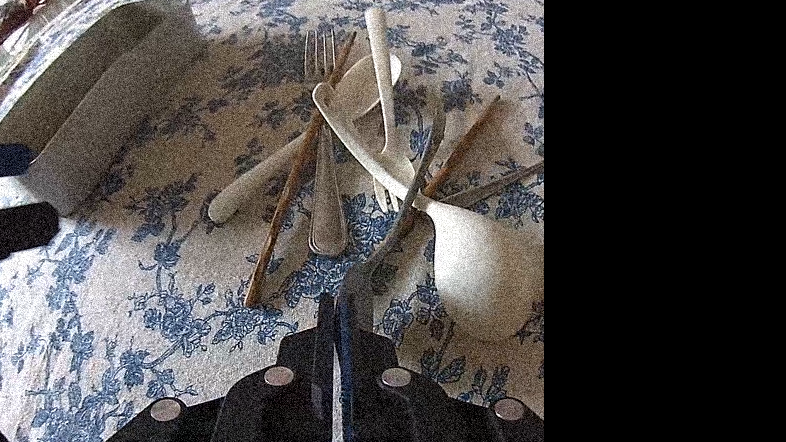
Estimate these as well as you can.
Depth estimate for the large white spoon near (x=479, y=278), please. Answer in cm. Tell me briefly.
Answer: It's about 12.8 cm away.
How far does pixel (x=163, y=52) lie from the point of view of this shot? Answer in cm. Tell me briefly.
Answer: 25.9 cm or so.
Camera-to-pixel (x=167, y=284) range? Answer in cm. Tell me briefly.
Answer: The camera is 18.9 cm from pixel (x=167, y=284).
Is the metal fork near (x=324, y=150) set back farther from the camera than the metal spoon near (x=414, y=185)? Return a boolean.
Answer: true
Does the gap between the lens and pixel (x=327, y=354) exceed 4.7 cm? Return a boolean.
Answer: true
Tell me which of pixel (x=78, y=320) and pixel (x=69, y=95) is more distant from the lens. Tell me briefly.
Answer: It's pixel (x=69, y=95).
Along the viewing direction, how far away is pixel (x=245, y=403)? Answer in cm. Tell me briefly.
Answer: 7.1 cm, roughly.
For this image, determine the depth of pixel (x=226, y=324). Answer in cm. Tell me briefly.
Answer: That's 17.0 cm.
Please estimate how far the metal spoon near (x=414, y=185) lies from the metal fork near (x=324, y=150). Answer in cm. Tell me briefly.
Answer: They're about 5.8 cm apart.
